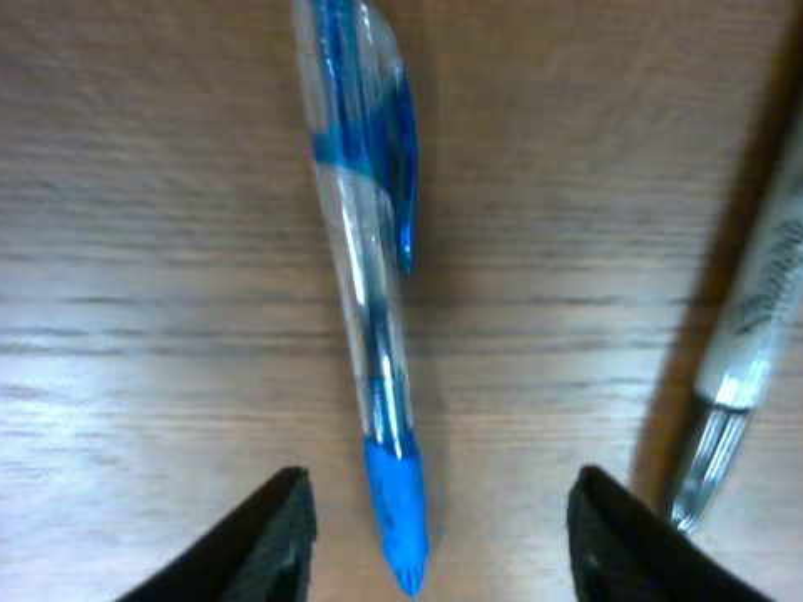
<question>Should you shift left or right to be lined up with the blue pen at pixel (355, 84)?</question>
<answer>left</answer>
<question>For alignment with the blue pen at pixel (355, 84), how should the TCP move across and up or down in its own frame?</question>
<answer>left 1.3 centimeters, up 6.6 centimeters</answer>
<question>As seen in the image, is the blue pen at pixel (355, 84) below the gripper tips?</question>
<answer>no</answer>
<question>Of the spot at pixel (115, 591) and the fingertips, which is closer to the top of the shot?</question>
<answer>the fingertips</answer>
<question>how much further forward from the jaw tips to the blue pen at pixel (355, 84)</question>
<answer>1.4 centimeters</answer>
